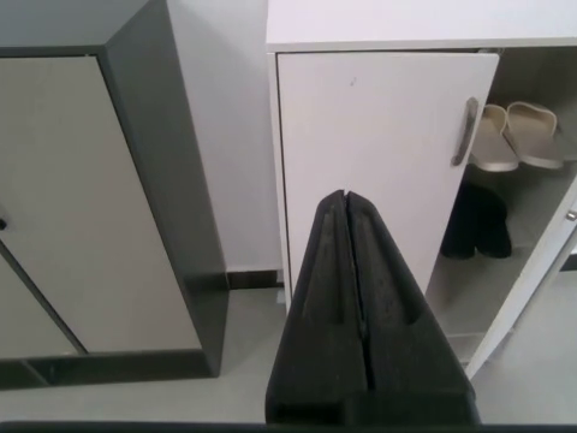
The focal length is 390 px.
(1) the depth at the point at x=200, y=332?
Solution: 90.2 cm.
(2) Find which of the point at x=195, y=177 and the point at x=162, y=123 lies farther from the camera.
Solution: The point at x=195, y=177.
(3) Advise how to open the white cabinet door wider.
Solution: grip the handle and pull gently
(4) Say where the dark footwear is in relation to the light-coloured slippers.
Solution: below the light slippers
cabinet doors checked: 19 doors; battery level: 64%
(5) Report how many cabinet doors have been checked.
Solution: 19 doors
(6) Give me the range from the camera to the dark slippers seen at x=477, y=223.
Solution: 76.4 cm.
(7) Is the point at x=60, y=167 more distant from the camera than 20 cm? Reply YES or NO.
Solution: YES.
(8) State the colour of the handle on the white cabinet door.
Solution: The handle is grey.
